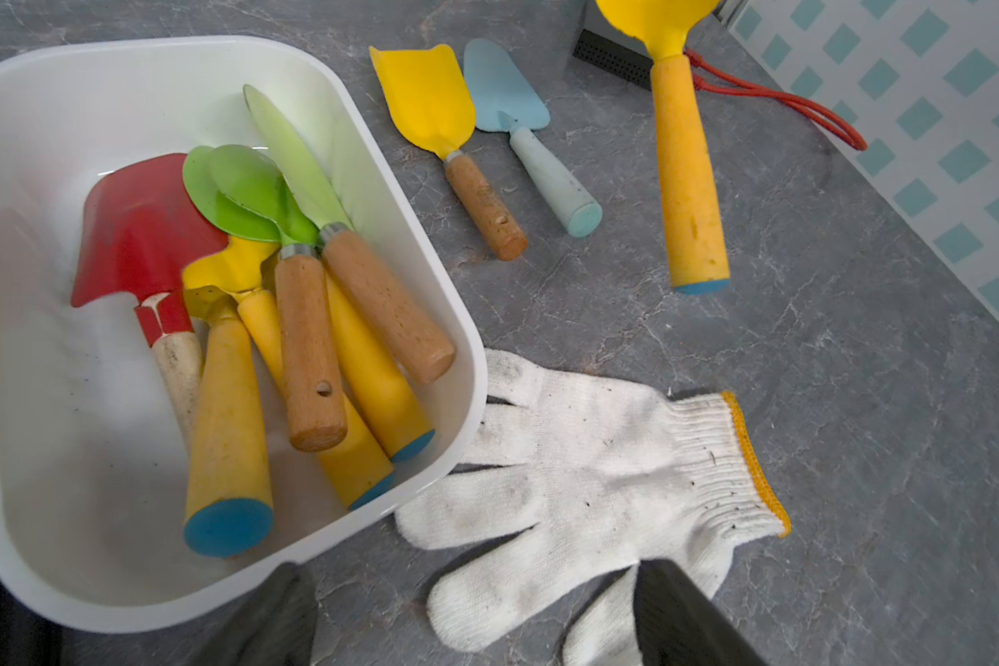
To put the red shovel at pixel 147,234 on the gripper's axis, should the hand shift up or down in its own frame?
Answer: up
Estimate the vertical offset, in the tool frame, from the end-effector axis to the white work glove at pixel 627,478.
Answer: down: 3.7in
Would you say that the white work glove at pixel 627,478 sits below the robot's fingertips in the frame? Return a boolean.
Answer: false
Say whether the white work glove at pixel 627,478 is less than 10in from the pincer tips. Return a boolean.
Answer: true
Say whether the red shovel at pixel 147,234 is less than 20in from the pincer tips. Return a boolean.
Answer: true
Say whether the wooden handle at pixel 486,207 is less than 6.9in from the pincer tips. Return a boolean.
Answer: false
